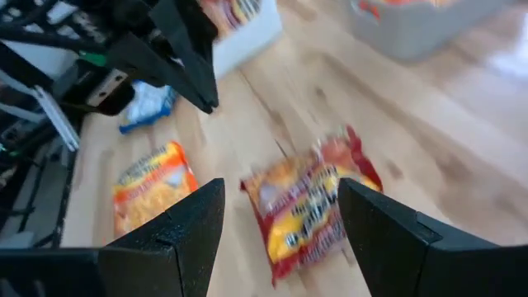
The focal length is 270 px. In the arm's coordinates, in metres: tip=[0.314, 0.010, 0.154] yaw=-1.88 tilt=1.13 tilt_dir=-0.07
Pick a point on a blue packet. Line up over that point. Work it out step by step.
Blue packet: at (151, 104)
Where the gripper would land: (361, 283)
Offset right in the image ≈ -0.288 m
Offset up in the image ≈ 0.314 m
Image right, in the arm's axes = (cos(yaw), sin(yaw)) = (cos(-1.88), sin(-1.88)) = (-0.304, -0.953)
Image up, in the arm's axes = (-sin(yaw), cos(yaw)) = (0.953, -0.304)
Move = offset right · image right + offset up · image up = -0.288 · (-0.304, -0.953) + 0.314 · (0.953, -0.304) = (0.387, 0.179) m
Goal = tip + move = (0.314, 0.010) + (0.387, 0.179) = (0.701, 0.189) m
Length of the move = √(0.387² + 0.179²) = 0.426 m
Lined up before the move (within 0.02 m)? 0.426 ≥ 0.02, so no
